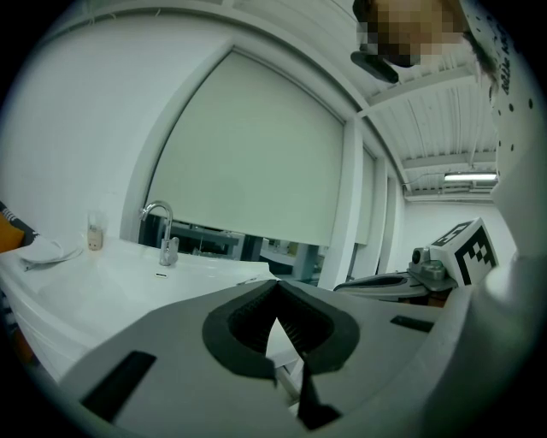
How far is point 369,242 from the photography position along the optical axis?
1851 millimetres

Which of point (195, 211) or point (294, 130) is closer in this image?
point (195, 211)

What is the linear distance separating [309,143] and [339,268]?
1263mm

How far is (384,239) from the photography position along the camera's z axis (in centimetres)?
212.3

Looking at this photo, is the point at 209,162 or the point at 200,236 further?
the point at 200,236

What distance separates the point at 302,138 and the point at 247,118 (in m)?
0.525

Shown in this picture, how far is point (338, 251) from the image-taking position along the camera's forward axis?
1228mm

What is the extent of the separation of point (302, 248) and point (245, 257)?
2.599 feet

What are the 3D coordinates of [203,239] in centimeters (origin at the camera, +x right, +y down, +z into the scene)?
(-72.6, 22.1, 123.4)

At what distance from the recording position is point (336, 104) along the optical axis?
46.07 inches

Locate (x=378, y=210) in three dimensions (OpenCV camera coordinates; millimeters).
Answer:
(1762, -118, 1833)

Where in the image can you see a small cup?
(95, 231)

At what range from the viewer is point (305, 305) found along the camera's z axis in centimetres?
6.6

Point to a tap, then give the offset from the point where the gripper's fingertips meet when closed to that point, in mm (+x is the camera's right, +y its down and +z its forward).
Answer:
[166,252], offset (-432, 84, 303)

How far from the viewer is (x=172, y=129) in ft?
1.916

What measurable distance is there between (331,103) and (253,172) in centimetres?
137.3

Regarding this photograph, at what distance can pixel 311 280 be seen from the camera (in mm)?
1589

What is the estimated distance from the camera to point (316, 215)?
3.872 feet

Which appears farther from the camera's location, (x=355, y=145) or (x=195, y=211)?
(x=355, y=145)
